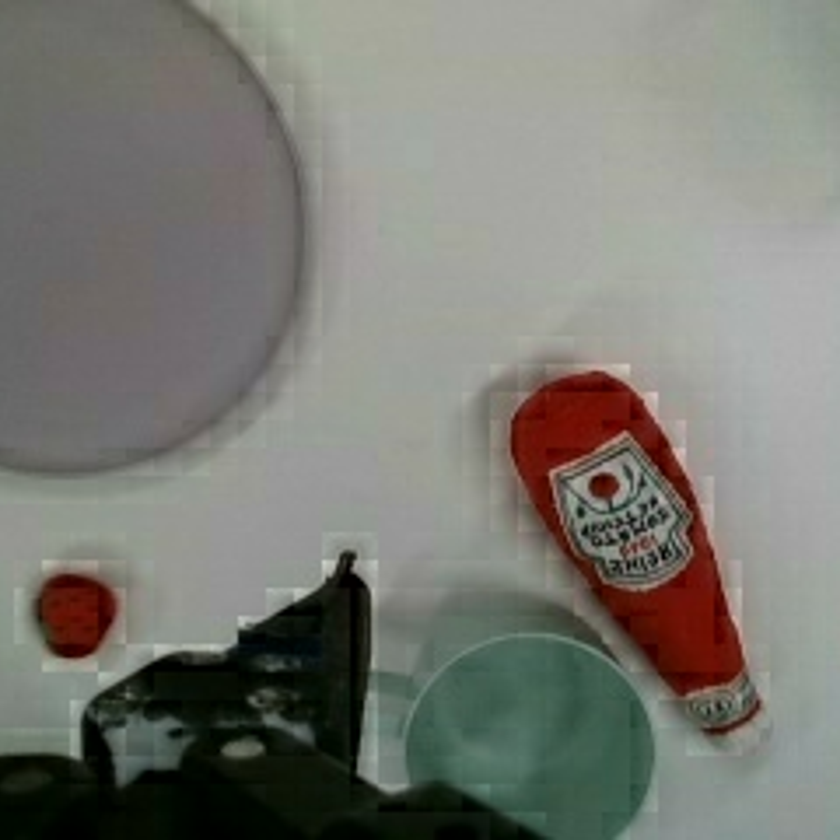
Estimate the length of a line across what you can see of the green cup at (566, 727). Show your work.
Real size ≈ 11.9 cm
Edges: (417, 666), (653, 763)
Apparent size = √((653 - 417)² + (763 - 666)²) = 255 px
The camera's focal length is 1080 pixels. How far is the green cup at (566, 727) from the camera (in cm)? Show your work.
Distance = focal length · real size / apparent size = 1080 · 11.9 / 255 = 50.4 cm
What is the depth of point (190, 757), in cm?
10.2
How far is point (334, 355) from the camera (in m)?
0.532
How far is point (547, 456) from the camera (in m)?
0.498
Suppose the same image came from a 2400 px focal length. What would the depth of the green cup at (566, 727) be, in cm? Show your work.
Distance = focal length · real size / apparent size = 2400 · 11.9 / 255 = 112.0 cm
